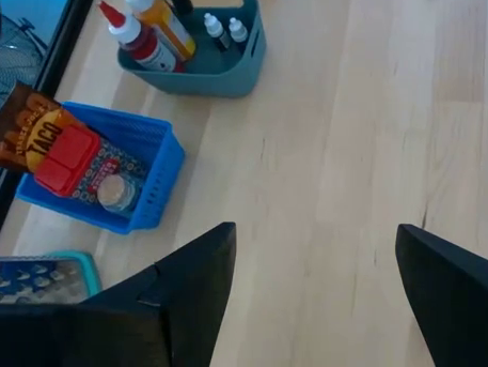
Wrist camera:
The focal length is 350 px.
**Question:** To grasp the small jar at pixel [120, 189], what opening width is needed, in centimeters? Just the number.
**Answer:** 3.7

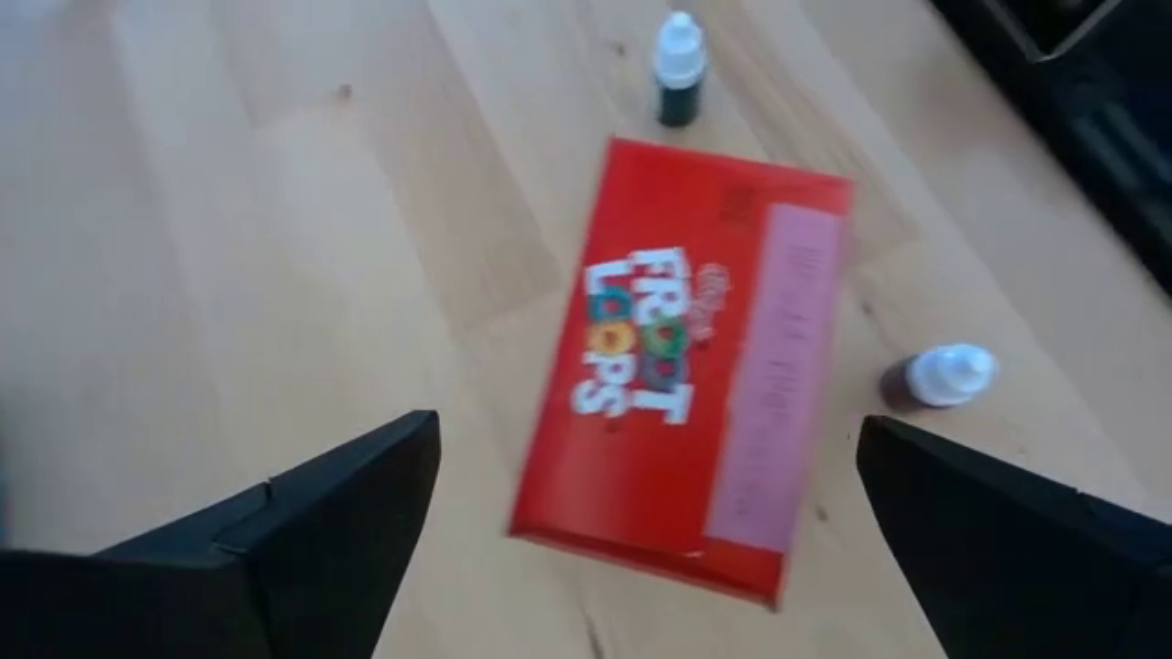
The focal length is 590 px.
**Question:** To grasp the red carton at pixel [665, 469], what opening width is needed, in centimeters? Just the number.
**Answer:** 4.2

